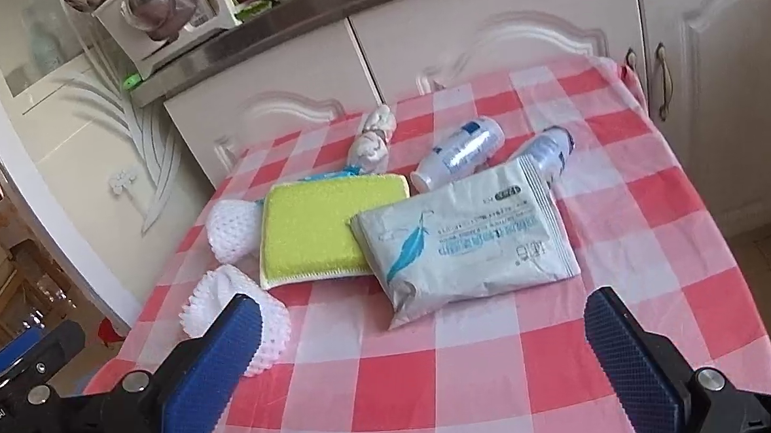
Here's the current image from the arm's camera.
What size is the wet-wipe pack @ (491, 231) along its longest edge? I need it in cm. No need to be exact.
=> 13 centimeters.
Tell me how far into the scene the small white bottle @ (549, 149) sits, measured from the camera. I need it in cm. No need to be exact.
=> 31 centimeters.
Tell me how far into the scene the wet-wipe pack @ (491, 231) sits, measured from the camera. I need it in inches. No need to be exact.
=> 11 inches.
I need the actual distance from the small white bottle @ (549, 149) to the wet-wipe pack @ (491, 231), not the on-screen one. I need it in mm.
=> 91 millimeters.
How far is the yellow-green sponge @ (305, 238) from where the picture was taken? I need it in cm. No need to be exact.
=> 30 centimeters.
